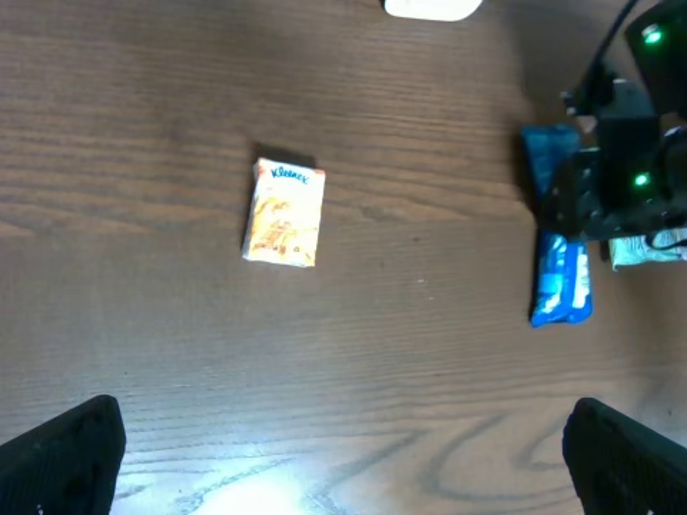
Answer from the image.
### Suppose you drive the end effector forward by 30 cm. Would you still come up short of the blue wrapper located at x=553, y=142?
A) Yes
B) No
A

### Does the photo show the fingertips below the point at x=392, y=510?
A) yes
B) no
B

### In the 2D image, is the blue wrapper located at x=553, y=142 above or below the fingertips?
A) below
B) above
B

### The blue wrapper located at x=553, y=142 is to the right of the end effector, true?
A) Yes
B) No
A

